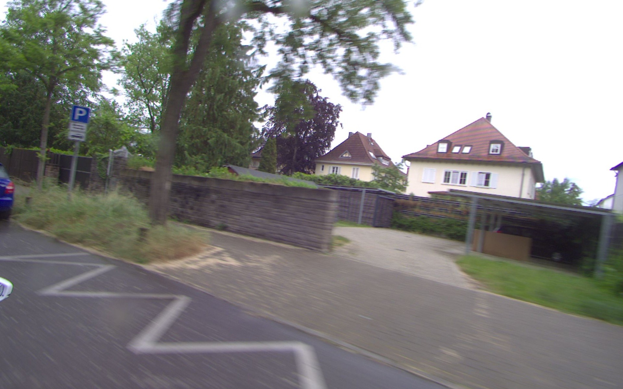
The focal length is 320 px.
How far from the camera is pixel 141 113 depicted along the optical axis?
107 feet

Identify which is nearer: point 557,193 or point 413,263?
point 413,263

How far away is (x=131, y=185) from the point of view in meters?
13.5

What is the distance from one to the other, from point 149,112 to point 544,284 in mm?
31407

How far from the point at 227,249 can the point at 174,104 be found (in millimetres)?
3377

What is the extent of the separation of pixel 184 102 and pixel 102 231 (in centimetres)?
334

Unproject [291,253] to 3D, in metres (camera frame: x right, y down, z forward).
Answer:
(-0.52, 1.22, 7.95)

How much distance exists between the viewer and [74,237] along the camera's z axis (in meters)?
6.92

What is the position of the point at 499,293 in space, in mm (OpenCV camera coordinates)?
(3989, 1848, 6837)

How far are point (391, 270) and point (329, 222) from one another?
6.76 ft

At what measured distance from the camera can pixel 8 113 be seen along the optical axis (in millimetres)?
23043

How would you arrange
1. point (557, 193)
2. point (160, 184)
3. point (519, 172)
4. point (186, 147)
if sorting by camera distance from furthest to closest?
1. point (519, 172)
2. point (557, 193)
3. point (186, 147)
4. point (160, 184)

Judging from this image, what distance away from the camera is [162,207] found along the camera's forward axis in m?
7.24

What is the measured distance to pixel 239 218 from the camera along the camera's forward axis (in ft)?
33.7

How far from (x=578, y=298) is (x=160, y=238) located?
29.4 ft

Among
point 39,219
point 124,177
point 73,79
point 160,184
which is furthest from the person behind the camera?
point 124,177

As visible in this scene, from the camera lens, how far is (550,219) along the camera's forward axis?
60.6 feet

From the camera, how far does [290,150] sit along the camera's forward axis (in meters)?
49.2

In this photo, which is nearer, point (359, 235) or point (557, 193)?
point (359, 235)

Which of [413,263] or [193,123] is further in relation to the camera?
[193,123]

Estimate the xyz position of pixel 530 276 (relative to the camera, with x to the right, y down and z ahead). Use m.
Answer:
(5.83, 1.88, 8.58)

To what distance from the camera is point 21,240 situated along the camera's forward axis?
6.60 metres

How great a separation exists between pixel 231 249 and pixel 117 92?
8272mm
